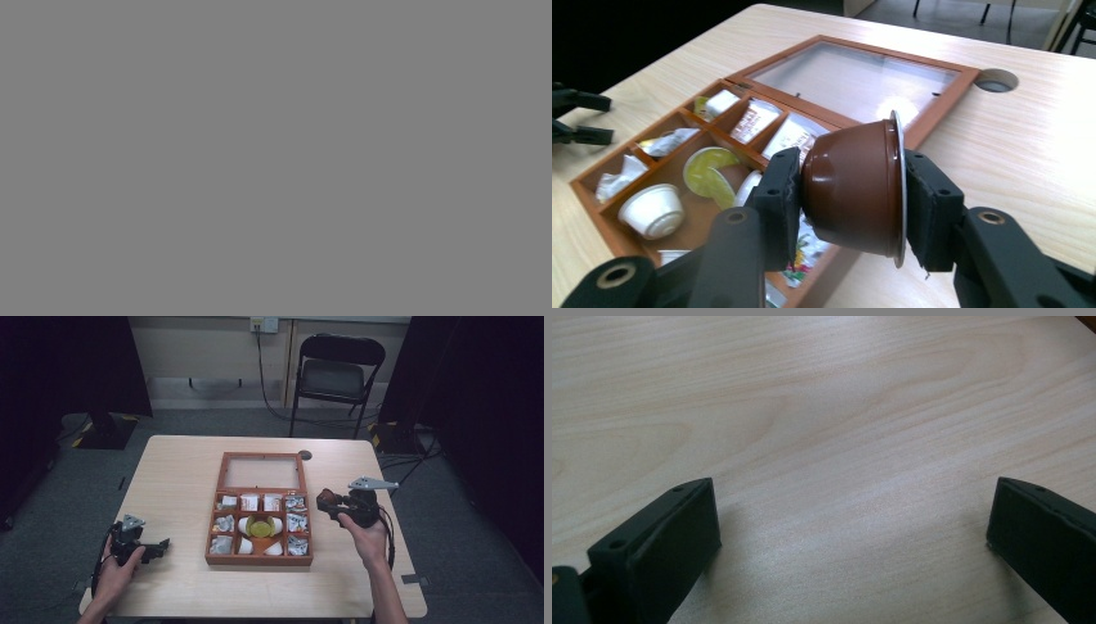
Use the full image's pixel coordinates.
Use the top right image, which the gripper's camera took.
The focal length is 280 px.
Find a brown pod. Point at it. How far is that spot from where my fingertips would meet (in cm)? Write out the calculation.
Where the fingertips would meet: at (845, 170), depth ≈ 11.2 cm
Brown pod: at (854, 189), depth ≈ 8.4 cm
Forward = object depth - fingertip depth = 8.4 - 11.2 = -2.8 cm
Right of the fingertips ≈ 0.0 cm
Down from the fingertips ≈ 0.4 cm
Straight-line distance = sqrt(forward^2 + right^2 + down^2) = sqrt((-2.8)^2 + 0.0^2 + 0.4^2) = 2.8 cm
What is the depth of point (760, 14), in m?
0.60
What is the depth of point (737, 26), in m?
0.59
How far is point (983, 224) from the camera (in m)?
0.06
